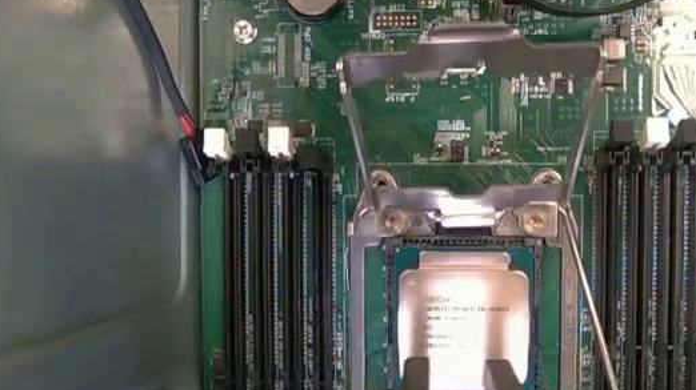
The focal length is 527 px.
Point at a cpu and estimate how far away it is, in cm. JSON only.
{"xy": [463, 319], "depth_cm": 17.2}
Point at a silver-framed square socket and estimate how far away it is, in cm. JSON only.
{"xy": [371, 306], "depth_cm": 18.0}
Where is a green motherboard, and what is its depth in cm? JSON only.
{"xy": [391, 107], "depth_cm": 17.9}
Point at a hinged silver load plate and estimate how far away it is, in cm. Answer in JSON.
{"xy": [472, 48], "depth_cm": 11.4}
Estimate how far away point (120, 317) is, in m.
0.143
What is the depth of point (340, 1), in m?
0.176
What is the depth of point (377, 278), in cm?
18.0
